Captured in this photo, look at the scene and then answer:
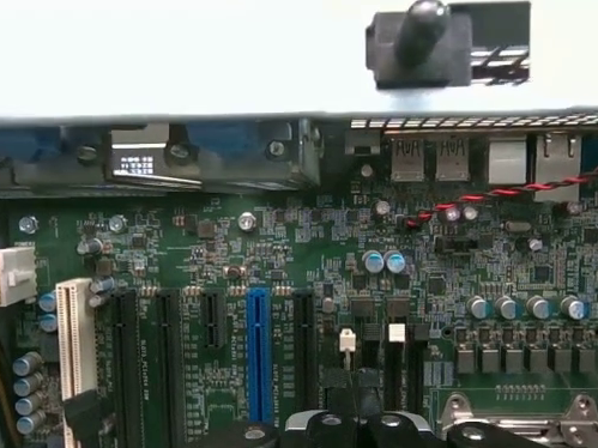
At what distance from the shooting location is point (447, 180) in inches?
7.50

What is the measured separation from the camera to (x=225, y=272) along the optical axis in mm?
214

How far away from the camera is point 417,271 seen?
0.207m

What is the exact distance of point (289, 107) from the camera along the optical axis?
0.059 metres

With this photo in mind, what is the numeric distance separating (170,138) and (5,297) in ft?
0.480

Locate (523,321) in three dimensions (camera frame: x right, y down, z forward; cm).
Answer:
(10.0, 4.4, 20.4)

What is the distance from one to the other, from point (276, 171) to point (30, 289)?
17.0cm

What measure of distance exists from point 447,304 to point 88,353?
0.163 metres

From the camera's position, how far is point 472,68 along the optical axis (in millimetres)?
58

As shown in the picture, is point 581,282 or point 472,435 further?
point 581,282

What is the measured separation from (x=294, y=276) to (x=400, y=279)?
4.8 centimetres

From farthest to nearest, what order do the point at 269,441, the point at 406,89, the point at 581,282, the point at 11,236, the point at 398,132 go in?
the point at 11,236
the point at 581,282
the point at 398,132
the point at 269,441
the point at 406,89

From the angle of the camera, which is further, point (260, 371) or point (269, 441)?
point (260, 371)

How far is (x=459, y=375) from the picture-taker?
8.17 inches

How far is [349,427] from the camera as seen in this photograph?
4.01 inches

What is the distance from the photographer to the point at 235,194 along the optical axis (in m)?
0.213

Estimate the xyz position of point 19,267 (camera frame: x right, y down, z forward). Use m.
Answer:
(-0.122, 0.019, 0.210)
